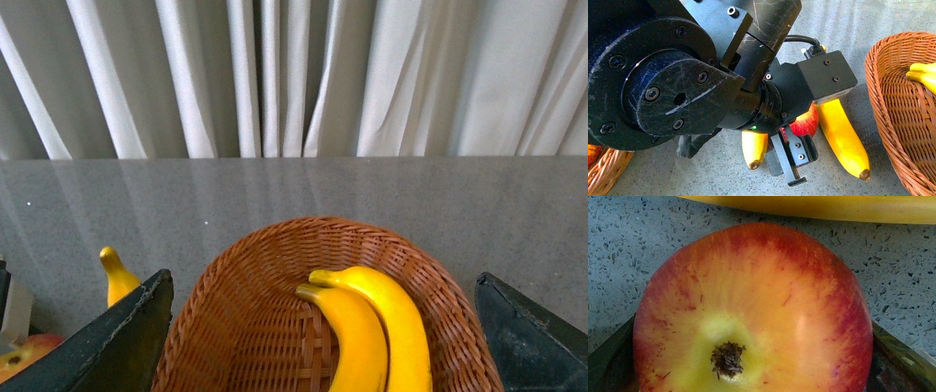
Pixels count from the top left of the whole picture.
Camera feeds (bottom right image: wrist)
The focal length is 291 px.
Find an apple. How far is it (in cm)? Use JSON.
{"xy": [753, 332], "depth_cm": 6.6}
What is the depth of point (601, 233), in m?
0.151
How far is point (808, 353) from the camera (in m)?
0.064
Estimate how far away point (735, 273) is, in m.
0.068
